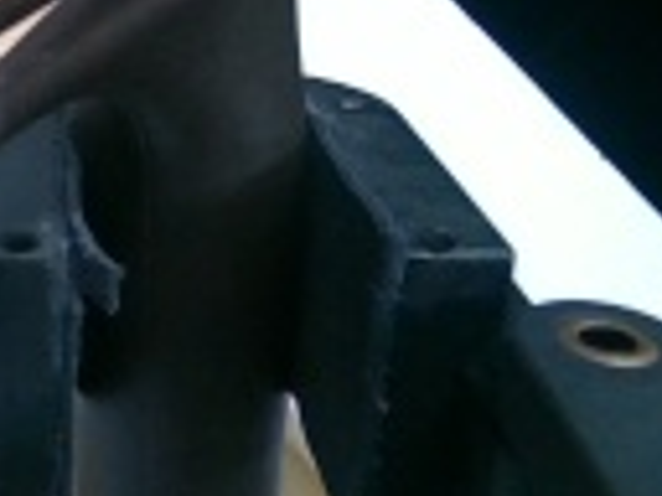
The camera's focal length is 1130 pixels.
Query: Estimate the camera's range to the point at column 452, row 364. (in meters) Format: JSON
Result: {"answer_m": 0.084}
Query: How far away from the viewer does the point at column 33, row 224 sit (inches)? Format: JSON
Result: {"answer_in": 3.1}
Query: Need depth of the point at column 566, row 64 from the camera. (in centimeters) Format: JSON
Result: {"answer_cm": 118.4}
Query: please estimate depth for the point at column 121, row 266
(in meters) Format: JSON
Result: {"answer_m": 0.092}
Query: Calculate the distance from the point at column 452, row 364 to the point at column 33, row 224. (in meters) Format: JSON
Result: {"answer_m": 0.031}
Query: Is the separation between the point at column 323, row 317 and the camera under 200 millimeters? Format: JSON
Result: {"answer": true}
